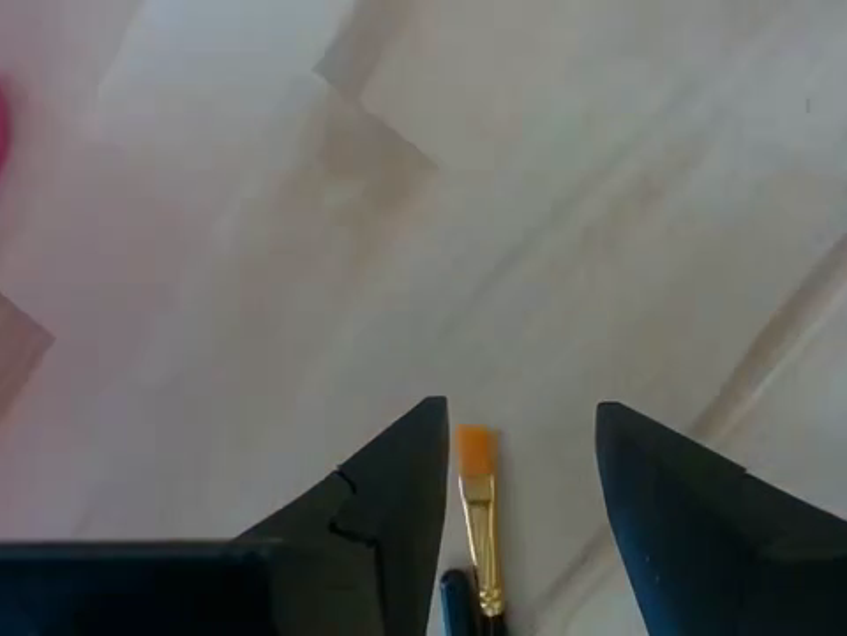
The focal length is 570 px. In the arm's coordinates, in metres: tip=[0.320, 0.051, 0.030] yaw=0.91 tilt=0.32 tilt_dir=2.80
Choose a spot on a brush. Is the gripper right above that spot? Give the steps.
Brush: at (475, 435)
Spot straight below the gripper: (525, 400)
Offset right in the image ~ -0.012 m
Offset up in the image ~ -0.008 m
Image right, in the arm's axes = (cos(yaw), sin(yaw)) = (cos(0.91), sin(0.91)) = (0.614, 0.790)
Image up, in the arm's axes = (-sin(yaw), cos(yaw)) = (-0.790, 0.614)
Move = offset right * image right + offset up * image up = -0.012 * (0.614, 0.790) + (-0.008) * (-0.790, 0.614) = (-0.001, -0.014) m
Goal = tip + move = (0.320, 0.051) + (-0.001, -0.014) = (0.319, 0.037) m
Distance to move = sqrt((-0.001)**2 + (-0.014)**2) = 0.014 m
Lined up (within 0.02 m)? 0.014 < 0.02, so yes
